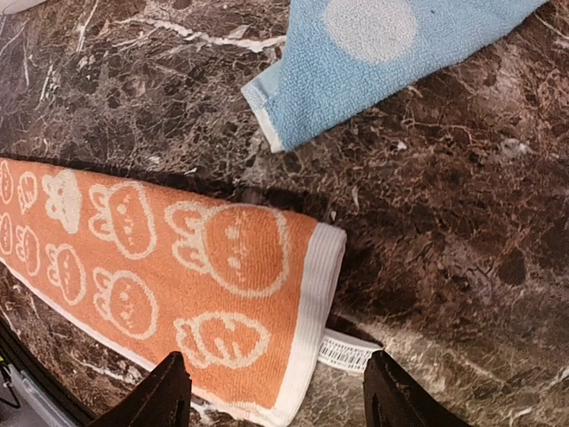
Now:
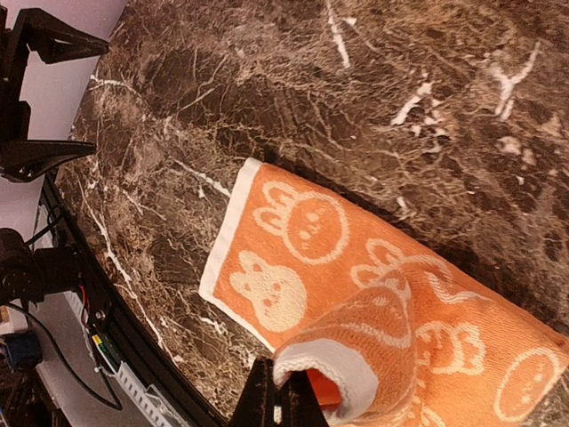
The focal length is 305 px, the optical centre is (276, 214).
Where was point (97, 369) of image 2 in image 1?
[5, 384]
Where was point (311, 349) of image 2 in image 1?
moved
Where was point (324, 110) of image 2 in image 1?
[21, 116]
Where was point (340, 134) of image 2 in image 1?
[26, 124]
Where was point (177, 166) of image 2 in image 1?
out of view
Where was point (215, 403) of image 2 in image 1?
[40, 358]
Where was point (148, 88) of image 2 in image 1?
out of view
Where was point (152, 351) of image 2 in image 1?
[12, 338]
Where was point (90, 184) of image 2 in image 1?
out of view
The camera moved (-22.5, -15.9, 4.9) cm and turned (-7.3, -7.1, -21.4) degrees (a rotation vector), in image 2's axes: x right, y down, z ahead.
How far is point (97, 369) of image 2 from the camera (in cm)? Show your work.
Match in image 1: (5, 384)
Lens distortion: too large to triangulate
Depth ≈ 34.9 cm
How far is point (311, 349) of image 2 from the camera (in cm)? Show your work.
Match in image 1: it moved, so can't triangulate
Depth ≈ 8.6 cm
